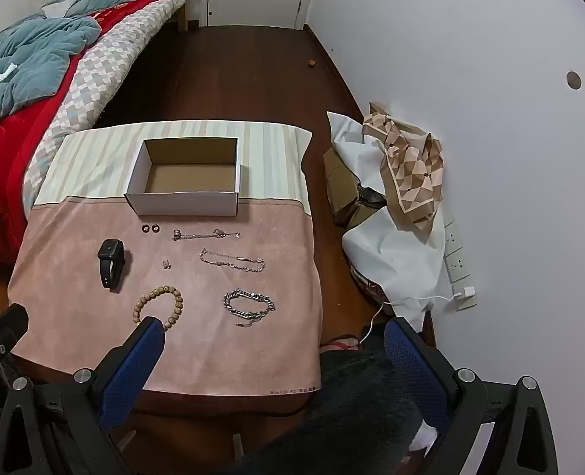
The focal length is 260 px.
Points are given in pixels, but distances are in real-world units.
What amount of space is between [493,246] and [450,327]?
0.32m

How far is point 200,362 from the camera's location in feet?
1.07

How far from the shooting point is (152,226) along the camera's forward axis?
15.50 inches

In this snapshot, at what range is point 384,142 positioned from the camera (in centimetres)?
90.7

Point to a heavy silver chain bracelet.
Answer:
(250,304)

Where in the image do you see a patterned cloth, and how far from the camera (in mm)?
(408,168), 777 mm

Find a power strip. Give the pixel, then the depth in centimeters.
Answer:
(457,259), 71.0 centimeters

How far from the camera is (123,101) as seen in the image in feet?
3.59

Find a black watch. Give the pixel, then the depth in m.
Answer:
[111, 261], 0.315 m

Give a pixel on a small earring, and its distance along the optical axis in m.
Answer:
(167,263), 0.374 m

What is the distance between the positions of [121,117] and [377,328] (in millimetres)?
1511

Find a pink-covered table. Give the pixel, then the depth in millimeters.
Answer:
[72,295], 312 millimeters

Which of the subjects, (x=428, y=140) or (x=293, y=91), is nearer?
(x=428, y=140)

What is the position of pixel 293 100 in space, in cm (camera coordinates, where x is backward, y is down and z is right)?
(-130.8, -75.5, 1.3)

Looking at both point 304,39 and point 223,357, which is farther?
point 304,39

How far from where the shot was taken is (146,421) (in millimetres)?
560

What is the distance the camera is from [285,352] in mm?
359

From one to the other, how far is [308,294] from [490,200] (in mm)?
588

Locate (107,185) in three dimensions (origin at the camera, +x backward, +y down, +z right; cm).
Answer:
(-40.8, -10.4, -35.5)

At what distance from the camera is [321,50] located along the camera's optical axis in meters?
1.62

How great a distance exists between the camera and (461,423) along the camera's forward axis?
0.04 m

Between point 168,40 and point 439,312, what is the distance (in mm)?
2467

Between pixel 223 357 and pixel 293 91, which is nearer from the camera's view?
pixel 223 357
